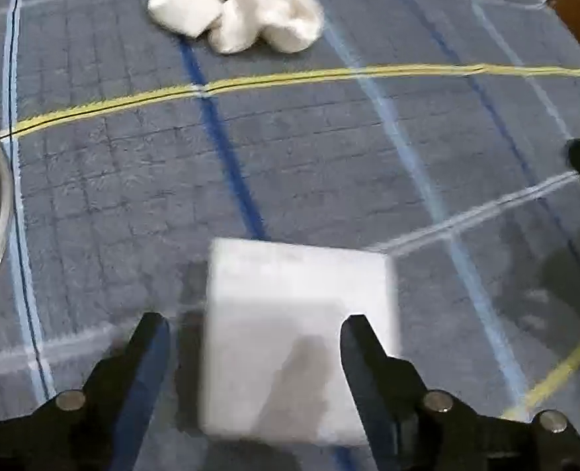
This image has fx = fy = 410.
Estimate the distance between the camera and the white scrunchie @ (237, 0). Roughly is fine. Write numbers in words. Answer: One hundred ninety-nine millimetres
How far would I have to move to get from the surface at (84, 67) to the white scrunchie @ (237, 0) in a straight line? Roughly is fine. Write numbers in words. Answer: Ninety-three millimetres
camera to the white foam block @ (297, 339) distance pls
Roughly is fine. Write numbers in words. Answer: One hundred thirty-two millimetres
